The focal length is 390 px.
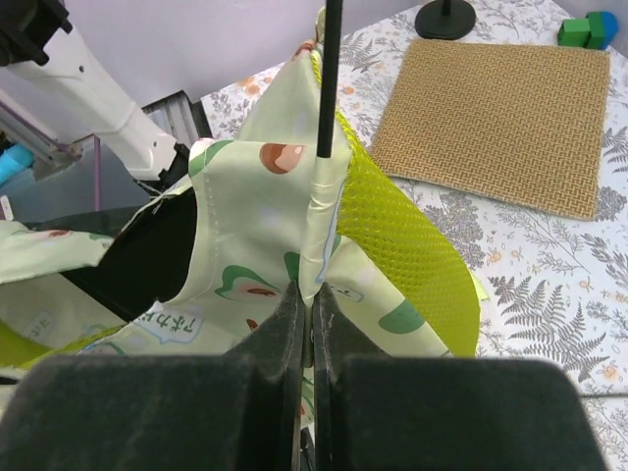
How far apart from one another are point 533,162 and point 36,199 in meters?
0.899

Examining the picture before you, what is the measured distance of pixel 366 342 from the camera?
8.8 cm

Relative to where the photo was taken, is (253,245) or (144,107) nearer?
(253,245)

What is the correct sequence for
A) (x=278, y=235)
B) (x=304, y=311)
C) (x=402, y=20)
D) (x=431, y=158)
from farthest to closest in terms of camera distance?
(x=402, y=20) > (x=431, y=158) > (x=278, y=235) > (x=304, y=311)

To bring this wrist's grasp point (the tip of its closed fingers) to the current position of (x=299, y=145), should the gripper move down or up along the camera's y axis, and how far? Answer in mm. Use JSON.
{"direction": "up", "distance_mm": 49}

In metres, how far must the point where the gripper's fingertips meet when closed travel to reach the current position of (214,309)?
0.052

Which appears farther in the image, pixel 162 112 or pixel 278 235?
pixel 162 112

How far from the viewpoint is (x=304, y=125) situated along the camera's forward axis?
0.440ft

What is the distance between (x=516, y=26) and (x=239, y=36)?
20.86 inches

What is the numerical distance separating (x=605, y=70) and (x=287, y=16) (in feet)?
1.888

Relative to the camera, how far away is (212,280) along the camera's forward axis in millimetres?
159

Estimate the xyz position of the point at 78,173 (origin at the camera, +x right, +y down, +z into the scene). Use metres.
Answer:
(-0.474, -0.134, 0.769)

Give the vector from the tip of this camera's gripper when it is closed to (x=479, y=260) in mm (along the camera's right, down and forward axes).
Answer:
(230, 10, 383)

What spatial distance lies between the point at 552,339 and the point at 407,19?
0.665m

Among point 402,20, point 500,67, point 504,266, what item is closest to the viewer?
point 504,266

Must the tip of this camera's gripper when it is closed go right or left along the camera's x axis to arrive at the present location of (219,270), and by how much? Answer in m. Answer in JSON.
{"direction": "left", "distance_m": 0.037}

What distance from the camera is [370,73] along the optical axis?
0.736 metres

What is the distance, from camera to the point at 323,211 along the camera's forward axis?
0.118m

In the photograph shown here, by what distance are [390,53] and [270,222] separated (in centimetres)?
73.0

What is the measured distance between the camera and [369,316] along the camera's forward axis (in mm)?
147

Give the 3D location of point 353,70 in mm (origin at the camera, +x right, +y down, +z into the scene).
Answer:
(77, -331, 749)

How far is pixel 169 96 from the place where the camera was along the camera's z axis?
80.8 centimetres

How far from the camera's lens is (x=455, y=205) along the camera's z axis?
577 millimetres

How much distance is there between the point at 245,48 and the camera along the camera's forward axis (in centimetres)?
77.9

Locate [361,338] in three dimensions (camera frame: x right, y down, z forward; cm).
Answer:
(1.1, 2.3, 9.0)

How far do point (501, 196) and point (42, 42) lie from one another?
0.580 m

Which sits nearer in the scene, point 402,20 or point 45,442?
point 45,442
